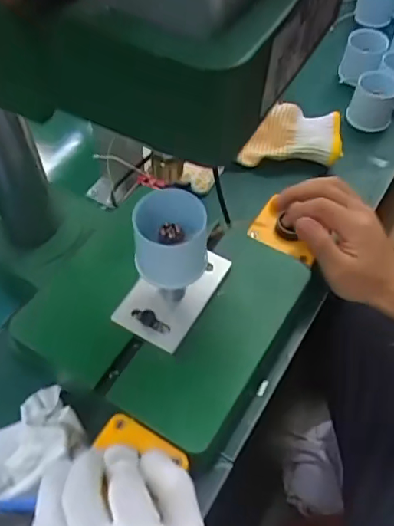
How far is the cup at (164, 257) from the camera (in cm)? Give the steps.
Endpoints: (169, 188), (169, 289)
Physical span ≈ 7.1 cm
Span in the image = 289 - 188 = 101 px
Focal length ≈ 520 px
Distance from the camera = focal length · physical span / span in the image = 520 · 7.1 / 101 = 36.6 cm
